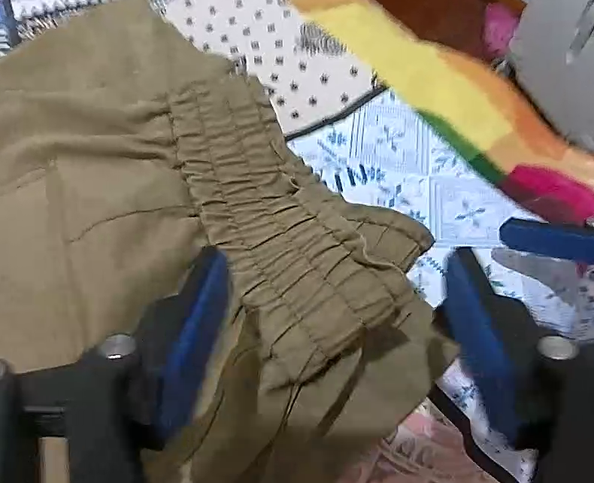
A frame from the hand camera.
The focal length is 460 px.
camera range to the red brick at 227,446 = No red brick visible
